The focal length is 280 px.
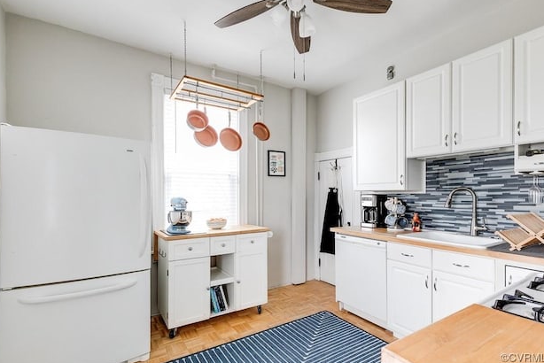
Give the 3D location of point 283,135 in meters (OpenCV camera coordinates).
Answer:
(0.17, -0.66, 3.91)

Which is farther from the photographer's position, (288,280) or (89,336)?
(288,280)

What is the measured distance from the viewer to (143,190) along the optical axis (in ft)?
7.17

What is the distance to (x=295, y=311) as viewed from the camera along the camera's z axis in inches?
120

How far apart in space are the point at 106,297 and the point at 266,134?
1.88 meters

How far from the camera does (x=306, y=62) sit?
3.19 metres

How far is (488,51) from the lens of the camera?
6.79ft

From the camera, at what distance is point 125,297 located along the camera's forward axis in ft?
6.83

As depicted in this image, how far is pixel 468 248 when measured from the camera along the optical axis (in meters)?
1.97

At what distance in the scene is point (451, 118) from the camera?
90.8 inches

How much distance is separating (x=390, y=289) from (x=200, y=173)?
2.29 metres

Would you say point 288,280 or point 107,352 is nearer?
point 107,352

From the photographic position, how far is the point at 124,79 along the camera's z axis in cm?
281

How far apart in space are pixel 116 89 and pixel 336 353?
3133 millimetres

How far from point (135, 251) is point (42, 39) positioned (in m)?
2.07

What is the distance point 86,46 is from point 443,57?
343 cm

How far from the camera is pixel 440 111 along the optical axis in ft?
7.80

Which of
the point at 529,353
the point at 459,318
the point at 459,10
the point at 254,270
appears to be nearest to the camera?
the point at 529,353

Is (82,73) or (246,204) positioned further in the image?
(246,204)

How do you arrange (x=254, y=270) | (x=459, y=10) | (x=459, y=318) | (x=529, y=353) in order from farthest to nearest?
(x=254, y=270), (x=459, y=10), (x=459, y=318), (x=529, y=353)

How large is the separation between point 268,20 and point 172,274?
7.88 ft

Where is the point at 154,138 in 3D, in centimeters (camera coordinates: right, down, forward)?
(-125, -46, 294)

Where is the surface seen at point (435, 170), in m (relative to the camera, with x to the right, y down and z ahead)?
(1.64, -0.11, 2.78)
